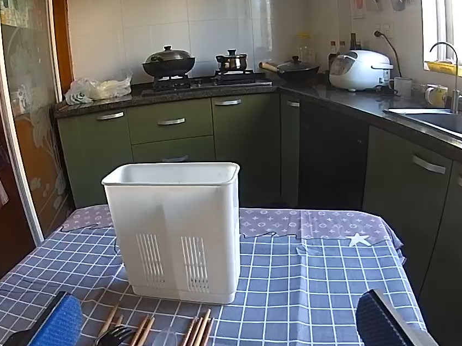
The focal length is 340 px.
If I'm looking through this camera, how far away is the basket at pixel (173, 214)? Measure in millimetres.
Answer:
~348 mm
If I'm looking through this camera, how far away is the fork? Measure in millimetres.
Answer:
~352 mm
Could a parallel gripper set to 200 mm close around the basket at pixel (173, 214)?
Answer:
yes
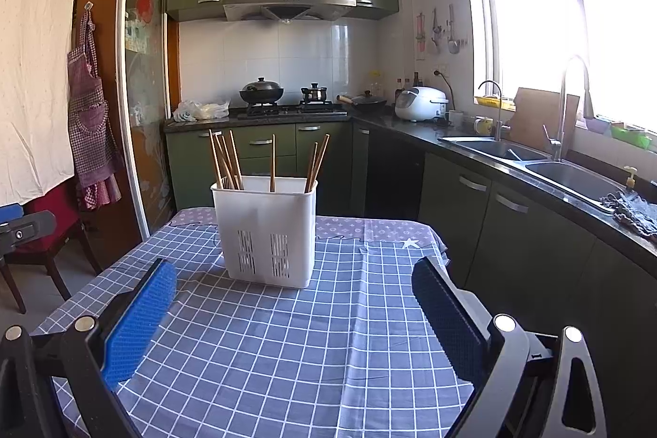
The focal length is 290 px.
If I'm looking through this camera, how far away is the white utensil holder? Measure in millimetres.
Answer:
~398 mm
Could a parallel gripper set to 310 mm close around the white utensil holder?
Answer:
yes
